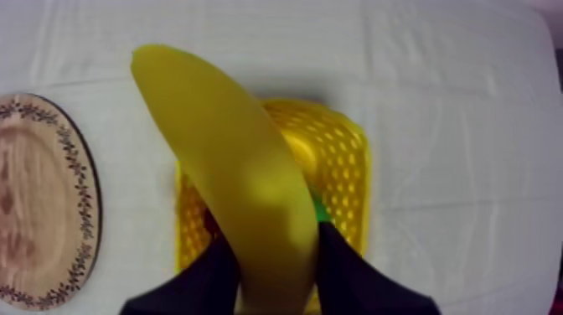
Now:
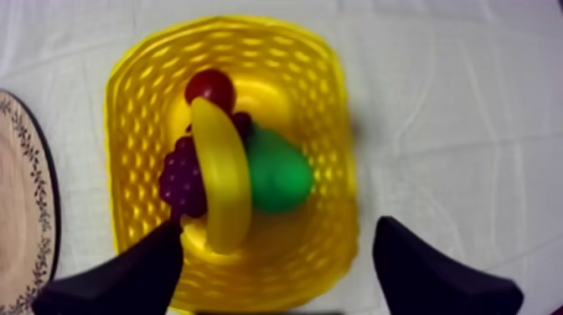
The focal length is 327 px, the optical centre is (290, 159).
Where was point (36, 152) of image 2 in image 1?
[83, 168]
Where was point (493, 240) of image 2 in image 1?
[461, 281]
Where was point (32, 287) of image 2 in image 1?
[65, 284]
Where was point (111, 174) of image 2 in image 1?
[180, 218]
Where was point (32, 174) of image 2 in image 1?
[76, 187]
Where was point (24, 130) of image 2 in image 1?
[71, 145]
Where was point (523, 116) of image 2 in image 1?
[504, 181]
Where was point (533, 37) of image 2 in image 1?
[528, 110]
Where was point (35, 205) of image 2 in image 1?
[77, 215]
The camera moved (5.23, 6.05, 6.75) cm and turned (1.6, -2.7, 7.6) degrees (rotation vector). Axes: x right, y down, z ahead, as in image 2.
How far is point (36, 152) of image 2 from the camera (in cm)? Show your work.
In image 1: (83, 168)
Lens distortion: too large to triangulate
Depth by eye ≈ 28.5 cm
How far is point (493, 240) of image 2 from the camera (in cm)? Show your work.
In image 1: (461, 281)
Lens distortion: too large to triangulate
Depth by eye ≈ 35.4 cm
